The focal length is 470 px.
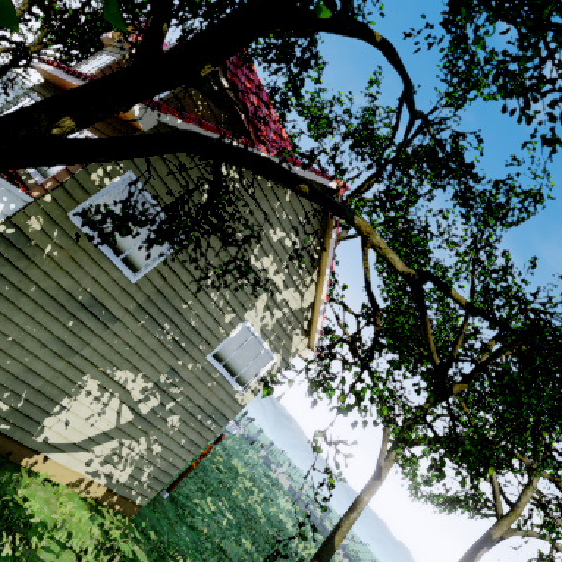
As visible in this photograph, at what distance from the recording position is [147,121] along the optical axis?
8.86 metres

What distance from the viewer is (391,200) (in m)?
10.6

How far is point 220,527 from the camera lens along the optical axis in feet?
64.5

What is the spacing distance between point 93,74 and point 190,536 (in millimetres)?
14225

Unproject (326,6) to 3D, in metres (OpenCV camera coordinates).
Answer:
(0.36, -2.08, 3.41)

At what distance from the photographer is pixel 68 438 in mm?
11172

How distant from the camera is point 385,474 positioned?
23.7 meters

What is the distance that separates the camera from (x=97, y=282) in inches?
394

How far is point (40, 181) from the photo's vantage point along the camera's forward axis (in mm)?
9235

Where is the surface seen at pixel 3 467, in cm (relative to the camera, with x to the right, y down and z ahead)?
(-535, 361, 1023)

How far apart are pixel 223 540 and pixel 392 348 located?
1436 cm

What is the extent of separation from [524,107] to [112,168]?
284 inches

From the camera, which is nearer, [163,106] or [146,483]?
[163,106]

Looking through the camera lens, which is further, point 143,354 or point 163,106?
point 143,354

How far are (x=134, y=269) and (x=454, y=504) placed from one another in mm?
30714

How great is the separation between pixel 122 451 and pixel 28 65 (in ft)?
97.5

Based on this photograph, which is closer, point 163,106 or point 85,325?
point 163,106

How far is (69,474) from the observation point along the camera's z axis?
11.7m

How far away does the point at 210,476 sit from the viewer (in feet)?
83.2

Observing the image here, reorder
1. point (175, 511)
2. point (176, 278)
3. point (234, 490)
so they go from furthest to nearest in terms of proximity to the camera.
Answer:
point (234, 490)
point (175, 511)
point (176, 278)

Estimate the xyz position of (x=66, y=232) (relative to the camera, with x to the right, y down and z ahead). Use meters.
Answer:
(-3.91, -0.94, 9.26)

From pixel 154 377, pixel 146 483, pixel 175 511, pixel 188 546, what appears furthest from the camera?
pixel 175 511

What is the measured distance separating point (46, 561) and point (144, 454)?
3725mm
